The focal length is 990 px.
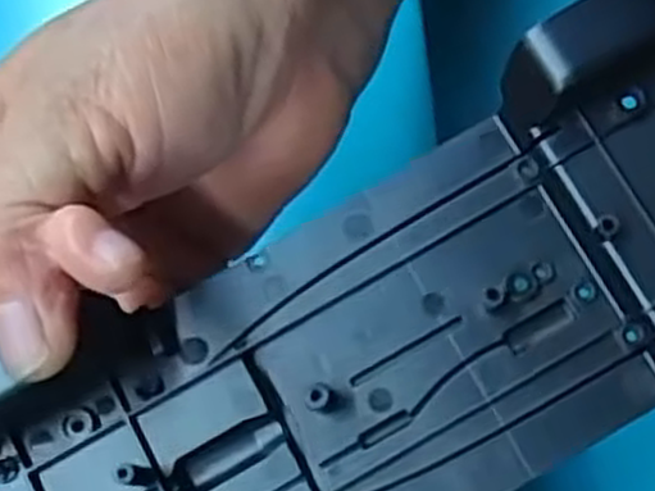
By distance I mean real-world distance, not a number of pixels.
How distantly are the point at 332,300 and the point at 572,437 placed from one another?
2.19 inches

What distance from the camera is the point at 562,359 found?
191 millimetres

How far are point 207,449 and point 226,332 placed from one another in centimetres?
2.4

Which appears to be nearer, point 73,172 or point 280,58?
point 73,172

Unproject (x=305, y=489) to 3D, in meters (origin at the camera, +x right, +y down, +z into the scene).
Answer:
(-0.004, 0.048, 0.193)

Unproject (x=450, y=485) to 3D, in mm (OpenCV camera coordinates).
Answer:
(24, 47, 189)

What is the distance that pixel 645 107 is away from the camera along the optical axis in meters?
0.19

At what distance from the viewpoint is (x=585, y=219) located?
19.4 cm

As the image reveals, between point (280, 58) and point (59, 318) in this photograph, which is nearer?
point (59, 318)

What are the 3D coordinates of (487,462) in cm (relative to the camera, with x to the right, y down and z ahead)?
(3.2, 4.3, 18.9)

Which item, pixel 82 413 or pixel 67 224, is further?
pixel 82 413

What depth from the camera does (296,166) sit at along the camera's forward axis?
23.1 cm

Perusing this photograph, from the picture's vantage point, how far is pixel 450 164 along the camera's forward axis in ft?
0.67

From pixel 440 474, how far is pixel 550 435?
23 mm

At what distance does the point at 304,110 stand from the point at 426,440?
8.0 centimetres

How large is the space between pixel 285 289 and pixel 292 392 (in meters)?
0.02

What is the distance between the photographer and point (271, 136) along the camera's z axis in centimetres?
22.1

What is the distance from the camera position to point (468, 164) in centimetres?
20.5

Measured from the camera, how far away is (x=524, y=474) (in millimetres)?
188

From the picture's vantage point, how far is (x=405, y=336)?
0.20 metres

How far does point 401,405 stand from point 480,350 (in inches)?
0.75
